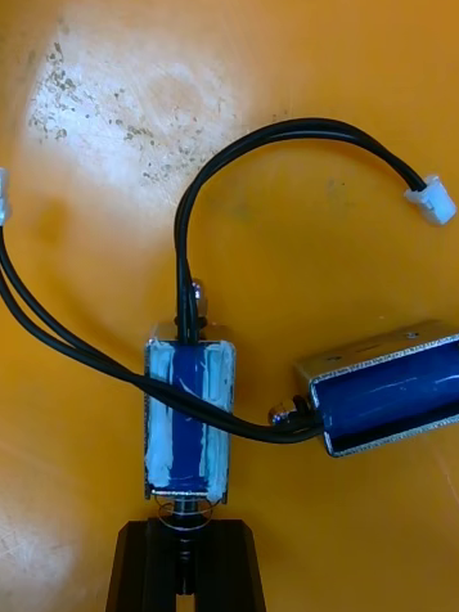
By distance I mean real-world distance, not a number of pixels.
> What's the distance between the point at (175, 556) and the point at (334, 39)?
The distance is about 99 millimetres.
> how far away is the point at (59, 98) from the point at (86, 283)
Straight line: 36 millimetres.
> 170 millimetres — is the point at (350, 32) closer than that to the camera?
yes
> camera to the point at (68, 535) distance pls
The depth is 106 millimetres.
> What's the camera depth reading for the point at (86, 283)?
98 millimetres, roughly.
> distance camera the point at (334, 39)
About 93 millimetres.
